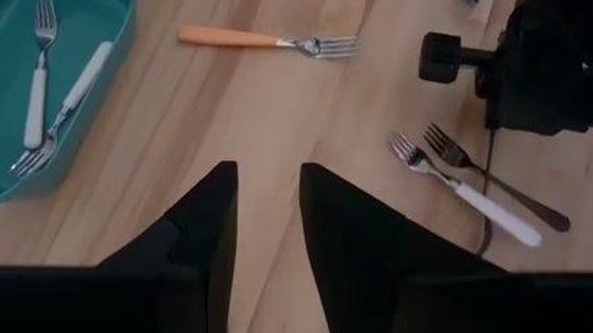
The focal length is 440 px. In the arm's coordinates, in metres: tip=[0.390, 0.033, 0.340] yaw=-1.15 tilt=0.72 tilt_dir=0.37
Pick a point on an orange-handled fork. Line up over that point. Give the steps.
Orange-handled fork: at (339, 46)
Spot straight below the gripper: (234, 257)
Offset right in the image: about 0.120 m
Offset up in the image: about 0.227 m
Image right, in the arm's axes = (cos(yaw), sin(yaw)) = (cos(-1.15), sin(-1.15)) = (0.408, -0.913)
Image up, in the arm's axes = (-sin(yaw), cos(yaw)) = (0.913, 0.408)
Move = offset right * image right + offset up * image up = 0.120 * (0.408, -0.913) + 0.227 * (0.913, 0.408) = (0.256, -0.017) m
Goal = tip + move = (0.390, 0.033) + (0.256, -0.017) = (0.646, 0.016) m
Distance to move = sqrt(0.256^2 + (-0.017)^2) = 0.257 m
Lined up already (within 0.02 m)? 0.257 >= 0.02, so no
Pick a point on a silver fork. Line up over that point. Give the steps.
Silver fork: at (410, 152)
Spot straight below the gripper: (234, 257)
Offset right in the image: about 0.187 m
Offset up in the image: about 0.105 m
Image right, in the arm's axes = (cos(yaw), sin(yaw)) = (cos(-1.15), sin(-1.15)) = (0.408, -0.913)
Image up, in the arm's axes = (-sin(yaw), cos(yaw)) = (0.913, 0.408)
Move = offset right * image right + offset up * image up = 0.187 * (0.408, -0.913) + 0.105 * (0.913, 0.408) = (0.172, -0.128) m
Goal = tip + move = (0.390, 0.033) + (0.172, -0.128) = (0.562, -0.095) m
Distance to move = sqrt(0.172^2 + (-0.128)^2) = 0.214 m
Lined up already (within 0.02 m)? 0.214 >= 0.02, so no
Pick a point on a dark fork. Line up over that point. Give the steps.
Dark fork: at (439, 140)
Spot straight below the gripper: (234, 257)
Offset right in the image: about 0.221 m
Offset up in the image: about 0.117 m
Image right, in the arm's axes = (cos(yaw), sin(yaw)) = (cos(-1.15), sin(-1.15)) = (0.408, -0.913)
Image up, in the arm's axes = (-sin(yaw), cos(yaw)) = (0.913, 0.408)
Move = offset right * image right + offset up * image up = 0.221 * (0.408, -0.913) + 0.117 * (0.913, 0.408) = (0.197, -0.154) m
Goal = tip + move = (0.390, 0.033) + (0.197, -0.154) = (0.587, -0.121) m
Distance to move = sqrt(0.197^2 + (-0.154)^2) = 0.250 m
Lined up already (within 0.02 m)? 0.250 >= 0.02, so no
